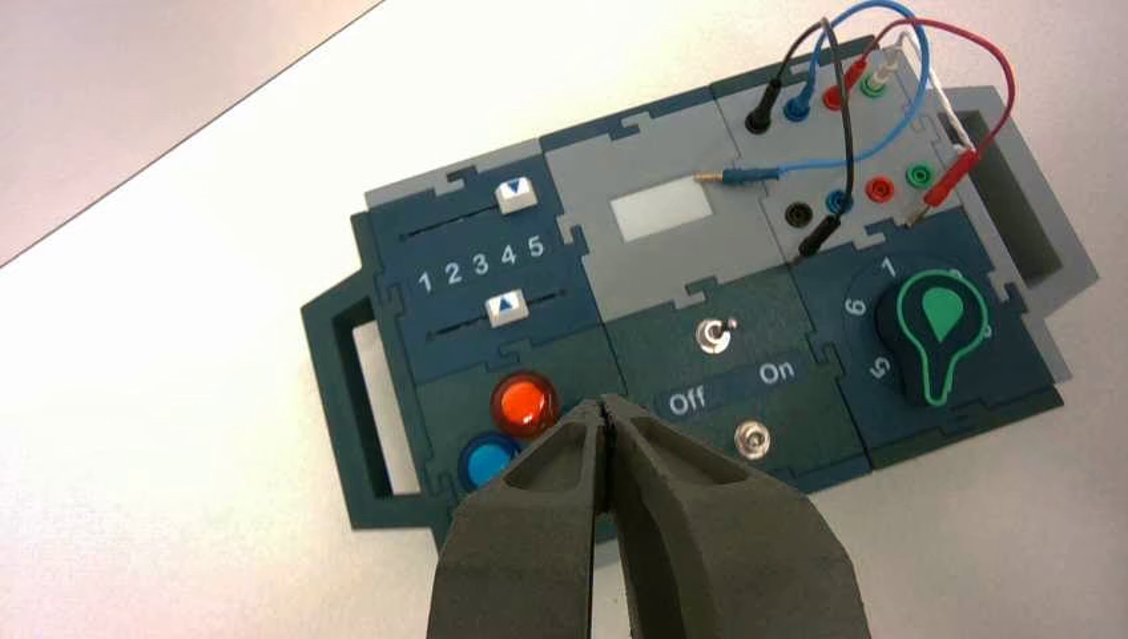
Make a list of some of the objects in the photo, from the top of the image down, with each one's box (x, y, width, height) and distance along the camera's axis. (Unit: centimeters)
1. red cable: [859, 17, 157, 189]; 26.2 cm
2. dark control panel board: [303, 68, 793, 475]; 29.4 cm

